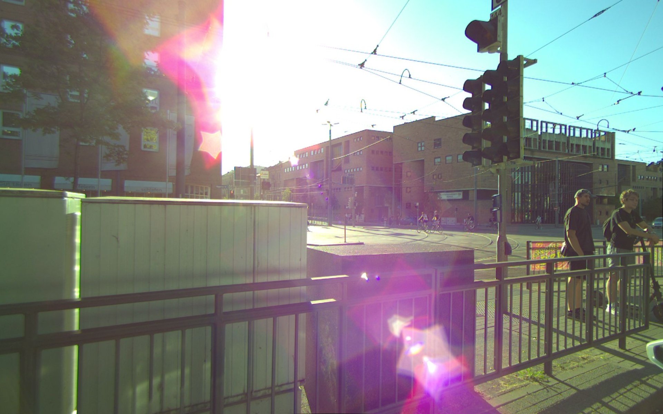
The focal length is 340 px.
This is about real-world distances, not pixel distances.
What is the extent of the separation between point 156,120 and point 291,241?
28.8 feet

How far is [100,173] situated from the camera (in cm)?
2366

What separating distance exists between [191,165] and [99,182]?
6095 mm

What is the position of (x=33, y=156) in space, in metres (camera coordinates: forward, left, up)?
(18.45, 16.29, 2.75)

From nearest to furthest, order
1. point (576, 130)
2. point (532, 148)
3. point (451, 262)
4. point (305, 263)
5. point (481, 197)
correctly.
point (305, 263) → point (451, 262) → point (481, 197) → point (532, 148) → point (576, 130)

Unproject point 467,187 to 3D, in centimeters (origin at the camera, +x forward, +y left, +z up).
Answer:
(6352, -2495, 391)

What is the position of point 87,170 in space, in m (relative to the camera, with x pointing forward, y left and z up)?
(23.33, 16.92, 2.56)

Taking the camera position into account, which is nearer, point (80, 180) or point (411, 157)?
point (80, 180)

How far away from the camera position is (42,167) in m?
22.2

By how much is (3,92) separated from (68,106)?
6.04ft

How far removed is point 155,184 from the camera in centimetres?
2511

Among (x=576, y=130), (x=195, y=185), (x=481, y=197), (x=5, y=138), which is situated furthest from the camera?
(x=576, y=130)

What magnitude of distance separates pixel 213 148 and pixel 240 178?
5.36 meters

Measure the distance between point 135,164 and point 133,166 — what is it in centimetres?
23

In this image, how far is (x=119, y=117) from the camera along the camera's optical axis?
39.5 ft

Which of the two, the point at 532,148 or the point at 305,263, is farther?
the point at 532,148

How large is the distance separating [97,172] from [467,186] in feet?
189

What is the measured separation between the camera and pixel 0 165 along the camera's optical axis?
21198mm

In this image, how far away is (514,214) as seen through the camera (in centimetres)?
6513

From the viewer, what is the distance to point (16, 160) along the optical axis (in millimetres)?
21595

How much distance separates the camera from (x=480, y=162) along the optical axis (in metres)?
5.26

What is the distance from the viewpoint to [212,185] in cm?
2736

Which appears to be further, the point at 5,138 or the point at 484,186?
the point at 484,186
